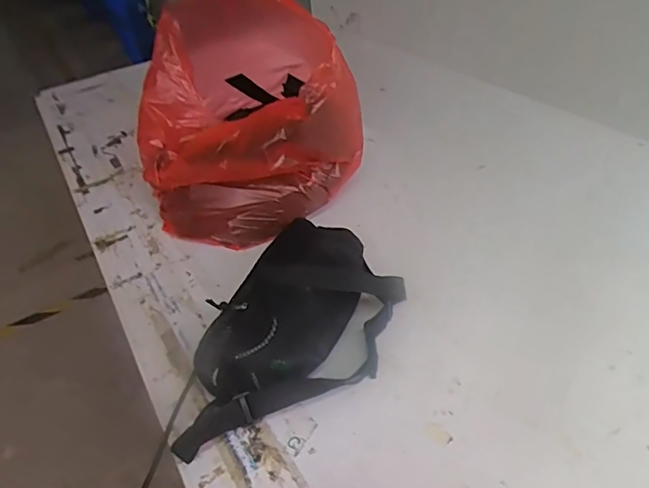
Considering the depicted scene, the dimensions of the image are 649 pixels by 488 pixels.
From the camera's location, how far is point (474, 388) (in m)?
0.528

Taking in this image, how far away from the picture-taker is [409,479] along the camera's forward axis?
0.464 meters

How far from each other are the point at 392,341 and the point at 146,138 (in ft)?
1.657

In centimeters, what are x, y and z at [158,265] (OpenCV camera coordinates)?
(-24.8, 3.2, 77.8)

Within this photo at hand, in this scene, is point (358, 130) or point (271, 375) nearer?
point (271, 375)

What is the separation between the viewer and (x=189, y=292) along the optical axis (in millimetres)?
730

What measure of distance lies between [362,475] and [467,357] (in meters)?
0.171

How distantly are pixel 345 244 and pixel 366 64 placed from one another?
1.074 meters

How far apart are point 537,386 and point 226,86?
0.712 meters

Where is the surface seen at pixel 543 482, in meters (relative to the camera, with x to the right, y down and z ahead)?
(0.194, 0.211, 0.446)

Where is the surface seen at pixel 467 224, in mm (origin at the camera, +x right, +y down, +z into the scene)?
(211, -29, 749)

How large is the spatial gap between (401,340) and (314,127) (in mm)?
302

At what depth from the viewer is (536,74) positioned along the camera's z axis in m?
1.270

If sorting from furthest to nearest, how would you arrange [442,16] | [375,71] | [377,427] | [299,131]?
[375,71], [442,16], [299,131], [377,427]

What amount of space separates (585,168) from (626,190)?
3.78 inches

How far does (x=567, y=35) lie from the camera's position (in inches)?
46.84

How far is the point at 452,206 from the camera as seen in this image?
2.579 feet

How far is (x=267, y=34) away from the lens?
906 mm

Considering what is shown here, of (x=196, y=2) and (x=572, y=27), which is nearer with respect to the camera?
(x=196, y=2)

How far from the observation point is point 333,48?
2.189ft

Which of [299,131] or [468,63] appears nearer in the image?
[299,131]

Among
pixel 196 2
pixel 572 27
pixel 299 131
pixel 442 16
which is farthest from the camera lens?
pixel 442 16

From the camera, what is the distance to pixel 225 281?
73.3 centimetres
